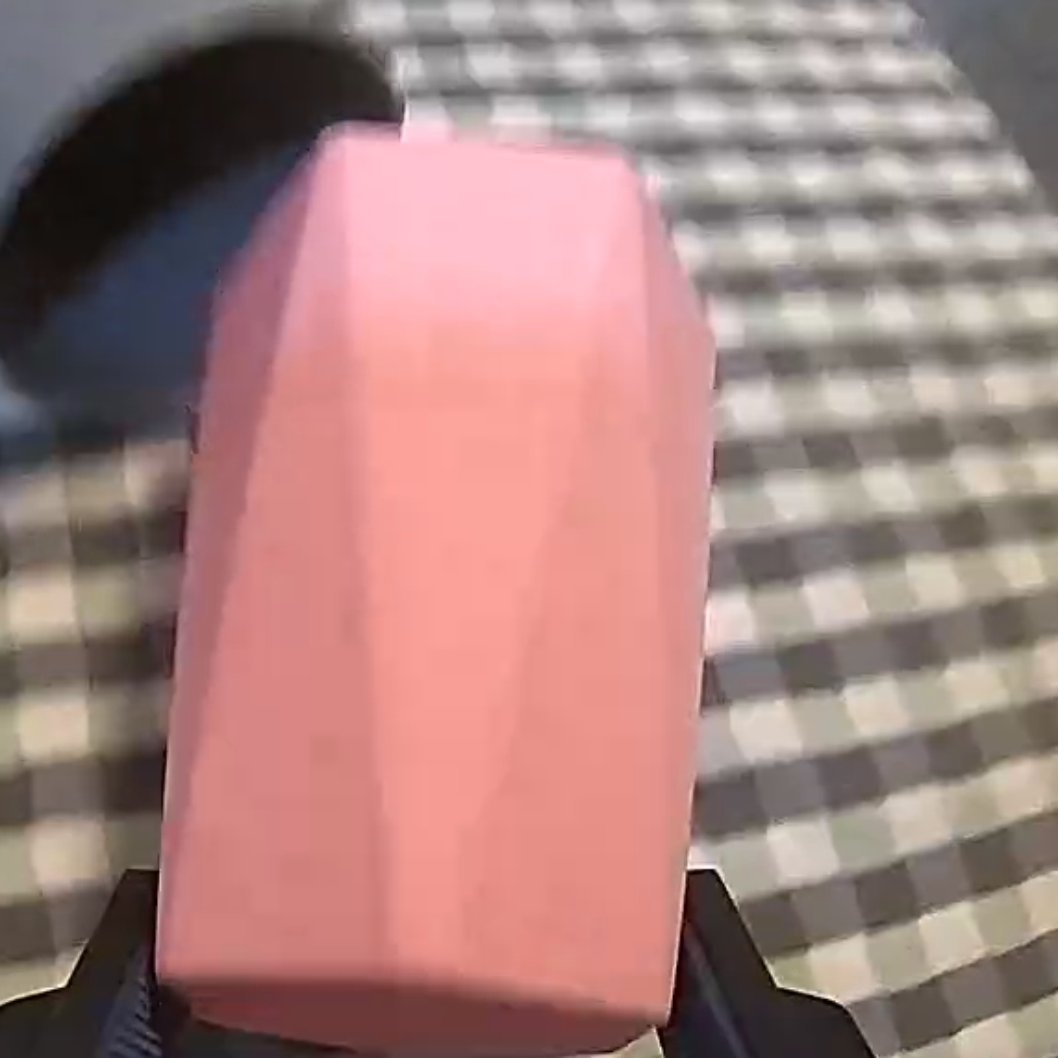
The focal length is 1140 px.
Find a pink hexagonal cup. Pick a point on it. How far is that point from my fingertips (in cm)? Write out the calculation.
Where the fingertips would meet: at (412, 909), depth: about 13.1 cm
Pink hexagonal cup: at (441, 584), depth: about 9.9 cm
Ahead = object depth - fingertip depth = 9.9 - 13.1 = -3.2 cm
Right of the fingertips: about 0.3 cm
Down from the fingertips: about -3.7 cm
Distance = sqrt(ahead^2 + right^2 + down^2) = sqrt((-3.2)^2 + 0.3^2 + (-3.7)^2) = 4.9 cm
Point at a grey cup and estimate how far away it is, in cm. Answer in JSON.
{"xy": [71, 89], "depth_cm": 11.9}
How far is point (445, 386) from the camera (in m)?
0.105
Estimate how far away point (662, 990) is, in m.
0.097
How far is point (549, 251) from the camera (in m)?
0.111
